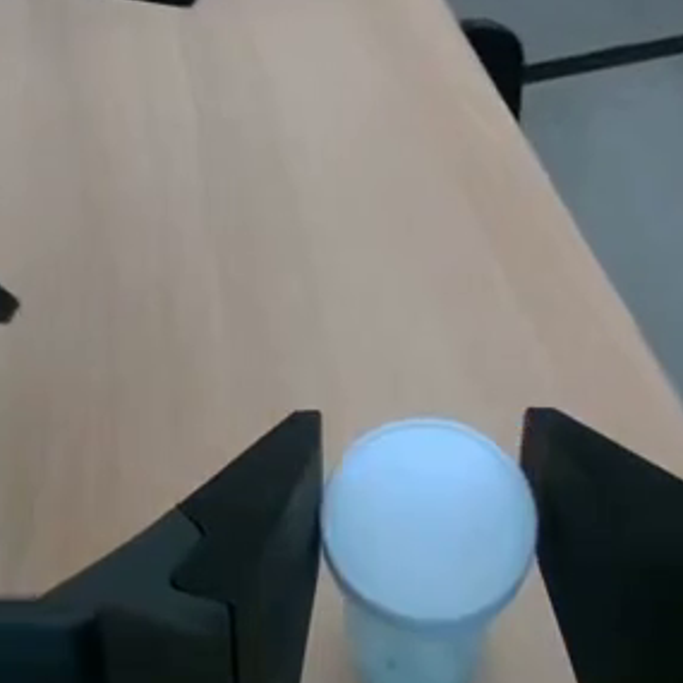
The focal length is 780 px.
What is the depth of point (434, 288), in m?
0.197
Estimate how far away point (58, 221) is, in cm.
22.1
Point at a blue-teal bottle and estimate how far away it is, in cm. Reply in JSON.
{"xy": [425, 554], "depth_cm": 9.1}
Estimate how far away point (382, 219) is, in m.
0.213
